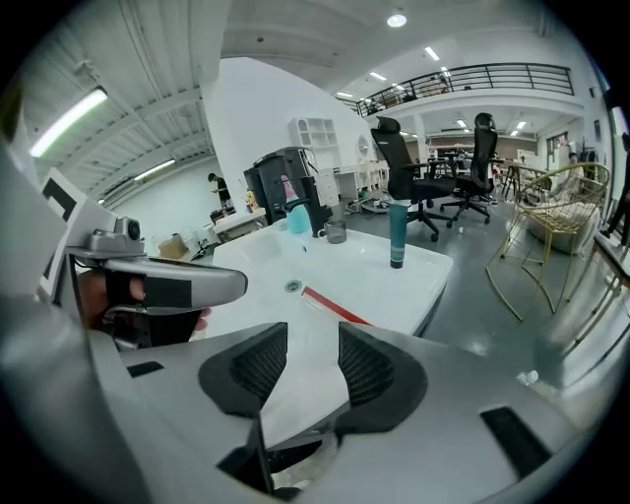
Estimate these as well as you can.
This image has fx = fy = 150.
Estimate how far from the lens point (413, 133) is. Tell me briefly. 3.91m from the camera.
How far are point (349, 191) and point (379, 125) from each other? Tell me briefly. Around 2.16m, point to point.
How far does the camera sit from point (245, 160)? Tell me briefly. Its depth is about 2.18m.
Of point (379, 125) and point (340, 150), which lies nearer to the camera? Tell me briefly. Looks like point (379, 125).
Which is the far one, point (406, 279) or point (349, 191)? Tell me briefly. point (349, 191)
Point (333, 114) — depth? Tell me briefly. Roughly 2.76m from the viewpoint.
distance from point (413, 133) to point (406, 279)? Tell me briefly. Around 6.62m, point to point.
